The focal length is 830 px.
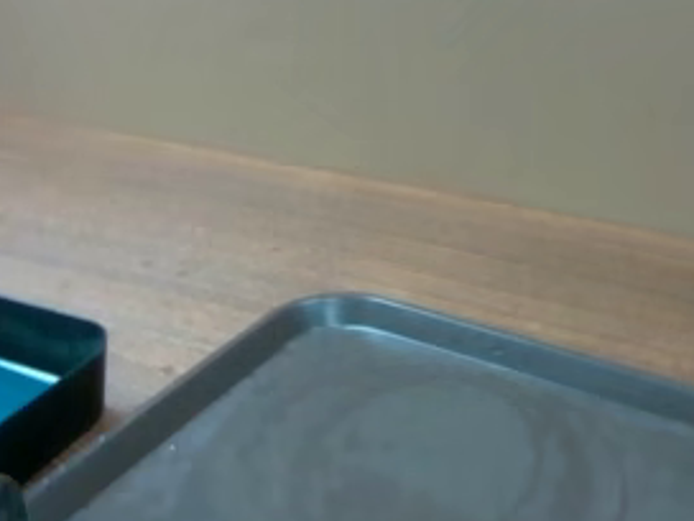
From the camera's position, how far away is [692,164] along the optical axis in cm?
56.6

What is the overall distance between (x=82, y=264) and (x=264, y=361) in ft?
0.591

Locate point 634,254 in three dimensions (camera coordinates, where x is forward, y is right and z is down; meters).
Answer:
(0.567, 0.203, -0.005)

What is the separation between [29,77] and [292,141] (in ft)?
1.005

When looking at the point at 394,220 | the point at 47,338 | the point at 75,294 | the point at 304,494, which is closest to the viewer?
the point at 304,494

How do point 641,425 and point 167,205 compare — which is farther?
point 167,205

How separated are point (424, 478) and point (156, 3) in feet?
1.727

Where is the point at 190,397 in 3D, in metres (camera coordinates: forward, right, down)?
(0.424, -0.076, 0.067)

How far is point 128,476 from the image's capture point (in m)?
0.383

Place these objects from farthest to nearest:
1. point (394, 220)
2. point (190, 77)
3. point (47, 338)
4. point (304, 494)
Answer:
point (190, 77), point (394, 220), point (47, 338), point (304, 494)

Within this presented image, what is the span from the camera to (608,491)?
362 mm

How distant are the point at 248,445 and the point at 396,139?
0.344m

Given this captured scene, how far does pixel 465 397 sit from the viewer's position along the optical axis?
42.6 centimetres

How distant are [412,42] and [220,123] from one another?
21.1 cm

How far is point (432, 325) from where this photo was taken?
1.552 feet

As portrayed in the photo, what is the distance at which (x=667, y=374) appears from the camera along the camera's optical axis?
43.9cm

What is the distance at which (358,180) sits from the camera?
698 millimetres

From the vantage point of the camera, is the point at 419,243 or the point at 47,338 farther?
the point at 419,243

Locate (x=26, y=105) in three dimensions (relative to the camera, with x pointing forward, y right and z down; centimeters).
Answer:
(87.1, -32.4, -15.9)

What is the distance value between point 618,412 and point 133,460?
9.16 inches

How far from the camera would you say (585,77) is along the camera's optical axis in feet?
1.898

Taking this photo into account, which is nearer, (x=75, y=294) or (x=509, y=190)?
(x=75, y=294)

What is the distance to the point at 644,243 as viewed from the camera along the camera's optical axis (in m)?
0.578
